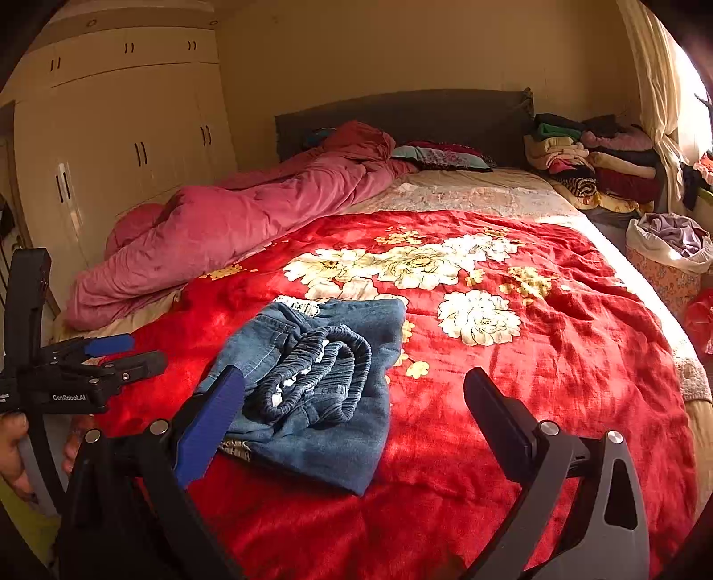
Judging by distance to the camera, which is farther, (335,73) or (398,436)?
(335,73)

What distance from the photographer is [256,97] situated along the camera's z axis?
211.6cm

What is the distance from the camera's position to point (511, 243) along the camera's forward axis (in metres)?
0.48

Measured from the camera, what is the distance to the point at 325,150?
1.53 metres

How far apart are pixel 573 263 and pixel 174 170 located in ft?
9.13

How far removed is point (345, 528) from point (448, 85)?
2344 mm

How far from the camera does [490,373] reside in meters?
0.25

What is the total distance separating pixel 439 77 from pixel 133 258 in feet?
7.26

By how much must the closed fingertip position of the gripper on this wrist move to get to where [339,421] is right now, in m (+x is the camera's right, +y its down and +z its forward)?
(-0.013, 0.068, 0.078)

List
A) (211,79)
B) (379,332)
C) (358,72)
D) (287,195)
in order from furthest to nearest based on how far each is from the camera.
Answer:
(211,79) → (358,72) → (287,195) → (379,332)

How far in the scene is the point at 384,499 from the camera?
16.4 cm

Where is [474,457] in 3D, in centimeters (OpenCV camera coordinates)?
(9.7, 13.1, 17.6)

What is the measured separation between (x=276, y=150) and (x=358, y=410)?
8.319ft

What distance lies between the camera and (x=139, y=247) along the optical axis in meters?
0.47

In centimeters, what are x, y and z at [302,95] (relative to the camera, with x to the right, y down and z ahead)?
(-46.1, -180.3, 197.8)

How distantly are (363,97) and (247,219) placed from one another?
1.80 metres

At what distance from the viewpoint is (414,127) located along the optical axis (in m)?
1.69

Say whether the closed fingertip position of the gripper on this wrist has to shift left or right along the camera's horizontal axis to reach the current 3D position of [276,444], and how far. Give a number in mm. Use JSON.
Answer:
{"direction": "left", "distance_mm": 65}

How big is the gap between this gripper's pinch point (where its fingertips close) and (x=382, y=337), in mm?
157

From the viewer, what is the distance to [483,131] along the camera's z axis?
1.52 m

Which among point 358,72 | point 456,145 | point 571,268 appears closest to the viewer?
point 571,268

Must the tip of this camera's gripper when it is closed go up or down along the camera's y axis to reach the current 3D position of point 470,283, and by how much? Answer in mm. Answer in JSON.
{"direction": "up", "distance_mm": 53}

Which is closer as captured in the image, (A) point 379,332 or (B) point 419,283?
(A) point 379,332

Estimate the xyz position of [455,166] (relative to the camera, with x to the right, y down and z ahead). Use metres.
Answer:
(0.606, -0.760, 1.430)

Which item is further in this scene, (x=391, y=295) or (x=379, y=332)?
(x=391, y=295)

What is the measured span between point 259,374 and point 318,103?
247.8 cm

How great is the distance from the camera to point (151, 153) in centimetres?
165.3
